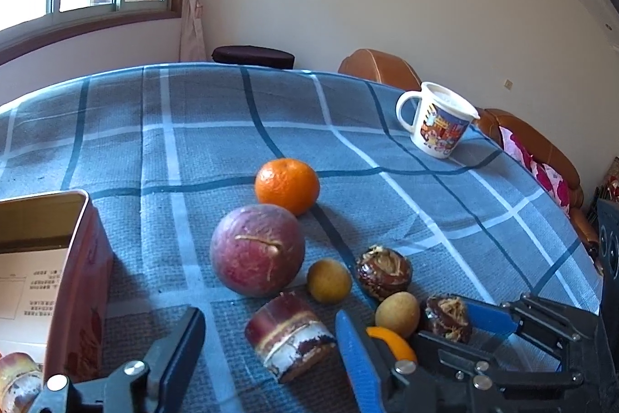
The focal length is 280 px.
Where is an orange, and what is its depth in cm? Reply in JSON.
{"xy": [289, 184], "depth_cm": 19.0}
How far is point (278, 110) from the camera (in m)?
0.33
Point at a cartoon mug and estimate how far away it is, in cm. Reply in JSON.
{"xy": [443, 118], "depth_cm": 31.2}
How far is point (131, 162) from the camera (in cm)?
23.2
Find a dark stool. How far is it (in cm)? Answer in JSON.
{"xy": [228, 54], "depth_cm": 159.4}
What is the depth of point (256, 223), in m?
0.13
